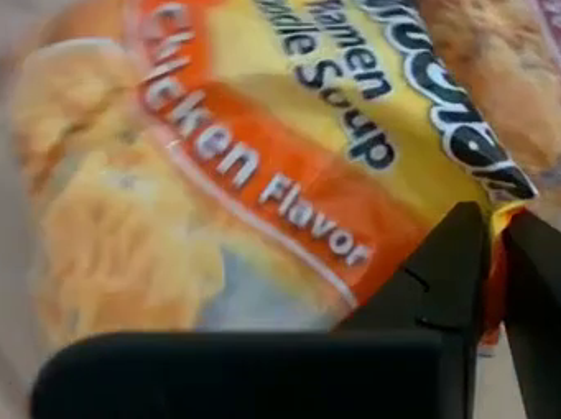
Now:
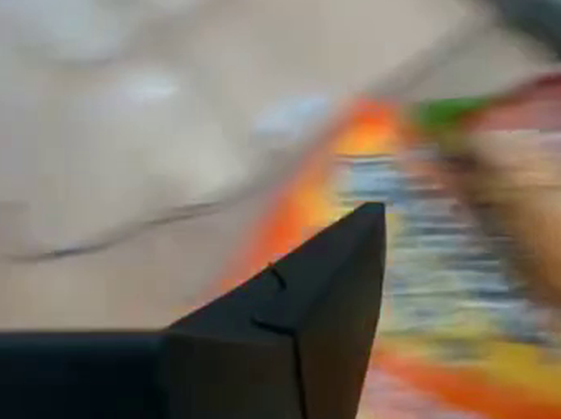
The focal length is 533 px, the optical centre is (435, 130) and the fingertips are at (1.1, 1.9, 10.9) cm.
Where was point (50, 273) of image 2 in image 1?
out of view
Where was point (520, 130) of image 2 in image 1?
out of view
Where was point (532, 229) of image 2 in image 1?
[484, 82]
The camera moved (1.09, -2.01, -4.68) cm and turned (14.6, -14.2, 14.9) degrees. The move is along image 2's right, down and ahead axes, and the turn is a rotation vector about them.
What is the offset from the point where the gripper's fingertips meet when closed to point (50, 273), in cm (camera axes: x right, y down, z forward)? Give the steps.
Same point in image 1: out of view, so can't triangulate
Depth ≈ 25.9 cm
Right of the camera ≈ -19.0 cm
Down from the camera ≈ 7.1 cm
From the fingertips = (right, down, depth) − fingertips = (-19.0, 7.1, 25.9) − (1.1, 1.9, 10.9) = (-20.1, 5.2, 15.0) cm
If I closed now, would that point be between the fingertips? no
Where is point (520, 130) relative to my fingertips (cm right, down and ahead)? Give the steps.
Same point in image 1: out of view, so can't triangulate
Depth ≈ 22.5 cm
Right of the camera = (x − centre x) × depth ÷ focal length = (520 − 435) × 22.5 ÷ 533 = 3.6 cm
Down from the camera = (y − centre y) × depth ÷ focal length = (130 − 130) × 22.5 ÷ 533 = 0.0 cm
From the fingertips = (right, down, depth) − fingertips = (3.6, 0.0, 22.5) − (1.1, 1.9, 10.9) = (2.5, -1.9, 11.6) cm
If I closed now, would that point be between the fingertips? no
